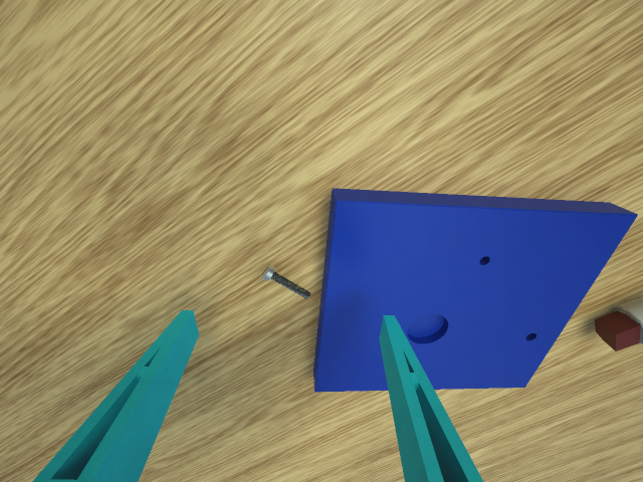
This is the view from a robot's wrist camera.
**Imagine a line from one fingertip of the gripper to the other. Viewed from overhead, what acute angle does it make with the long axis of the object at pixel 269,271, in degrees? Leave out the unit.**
37

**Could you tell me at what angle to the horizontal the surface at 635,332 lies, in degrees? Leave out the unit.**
2

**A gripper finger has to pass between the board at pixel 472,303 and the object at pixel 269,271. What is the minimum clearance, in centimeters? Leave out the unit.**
0.6

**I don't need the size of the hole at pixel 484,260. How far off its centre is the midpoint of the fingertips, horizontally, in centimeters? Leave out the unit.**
8.6

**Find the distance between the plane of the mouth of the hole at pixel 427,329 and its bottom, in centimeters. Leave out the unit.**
0.5

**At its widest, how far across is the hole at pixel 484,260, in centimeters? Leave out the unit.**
0.5

